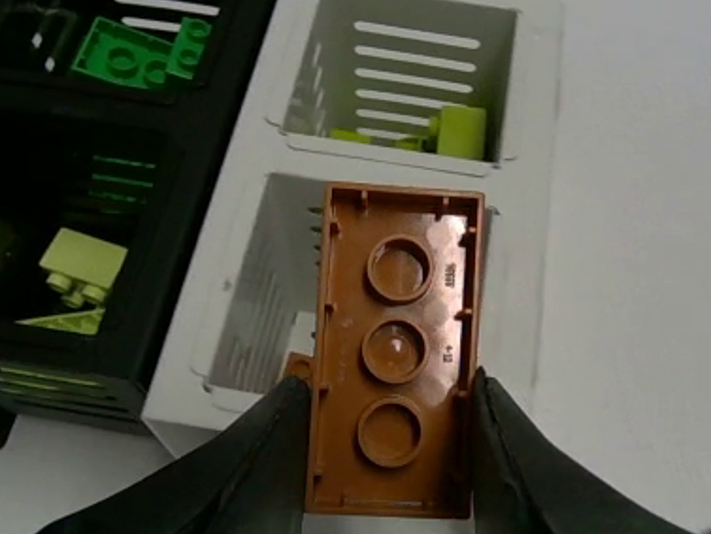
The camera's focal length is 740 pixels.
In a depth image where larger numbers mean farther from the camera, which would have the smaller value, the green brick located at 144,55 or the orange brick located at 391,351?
the orange brick

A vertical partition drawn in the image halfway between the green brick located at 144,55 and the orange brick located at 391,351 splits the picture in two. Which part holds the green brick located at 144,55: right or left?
left

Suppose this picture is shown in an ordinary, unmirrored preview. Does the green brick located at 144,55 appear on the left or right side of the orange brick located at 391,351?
left

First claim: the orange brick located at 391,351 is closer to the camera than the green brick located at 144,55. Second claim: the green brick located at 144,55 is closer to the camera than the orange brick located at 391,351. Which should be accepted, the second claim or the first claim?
the first claim

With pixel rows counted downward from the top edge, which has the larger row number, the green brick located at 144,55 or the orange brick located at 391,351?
the orange brick

